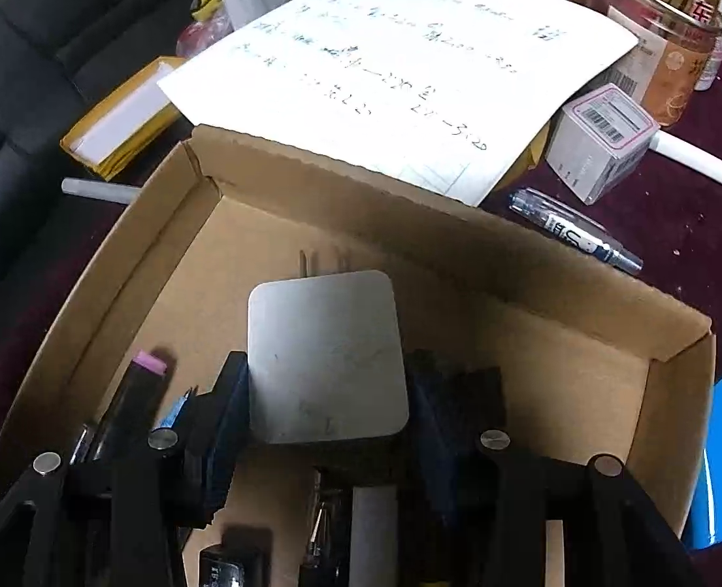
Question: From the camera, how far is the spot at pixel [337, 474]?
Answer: It's about 113 millimetres away.

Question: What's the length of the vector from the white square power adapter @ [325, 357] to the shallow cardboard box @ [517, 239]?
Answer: Roughly 64 millimetres in a straight line.

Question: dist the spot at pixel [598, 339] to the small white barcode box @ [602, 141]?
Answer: Estimated: 80 millimetres.

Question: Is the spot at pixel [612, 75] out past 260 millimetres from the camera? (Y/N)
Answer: N.

